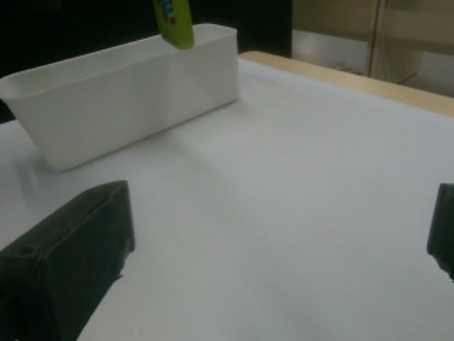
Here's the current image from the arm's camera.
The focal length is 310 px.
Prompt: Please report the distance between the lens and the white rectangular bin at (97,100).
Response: 0.328 meters

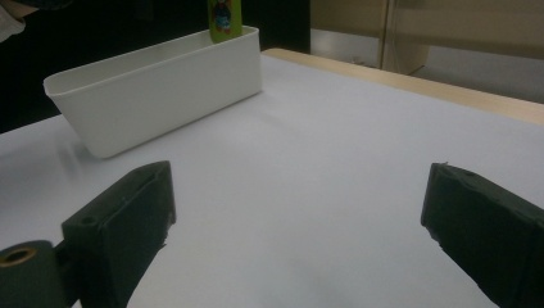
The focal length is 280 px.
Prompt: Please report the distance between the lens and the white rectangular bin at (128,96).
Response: 0.326 meters

